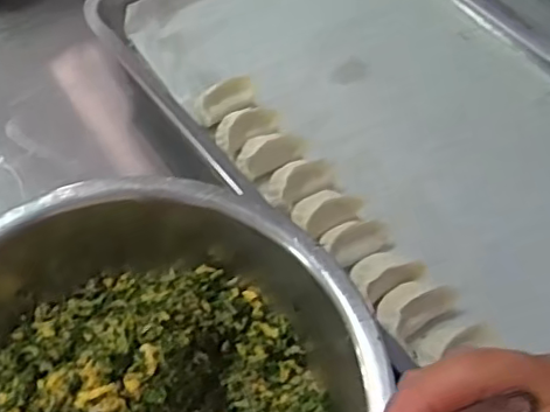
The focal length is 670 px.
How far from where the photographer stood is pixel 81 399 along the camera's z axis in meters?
0.350

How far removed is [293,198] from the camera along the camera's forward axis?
1.663 feet

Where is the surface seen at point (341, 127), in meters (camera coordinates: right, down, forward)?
(0.053, -0.064, 0.565)

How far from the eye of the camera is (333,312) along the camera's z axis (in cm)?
39.2

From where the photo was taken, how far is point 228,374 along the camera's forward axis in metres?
0.421

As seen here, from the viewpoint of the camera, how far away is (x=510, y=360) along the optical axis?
0.221m

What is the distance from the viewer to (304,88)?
60.0 centimetres

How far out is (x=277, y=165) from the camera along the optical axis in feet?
1.717

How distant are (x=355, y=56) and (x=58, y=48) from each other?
272 mm

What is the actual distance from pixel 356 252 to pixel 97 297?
18.5cm

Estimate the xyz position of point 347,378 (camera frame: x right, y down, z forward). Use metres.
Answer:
(0.040, 0.099, 0.379)

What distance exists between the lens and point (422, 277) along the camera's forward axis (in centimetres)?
46.1

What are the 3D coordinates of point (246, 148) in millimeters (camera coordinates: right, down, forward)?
(-24, -44, 530)

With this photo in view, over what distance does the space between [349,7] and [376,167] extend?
0.195m

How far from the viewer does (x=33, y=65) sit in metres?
0.592
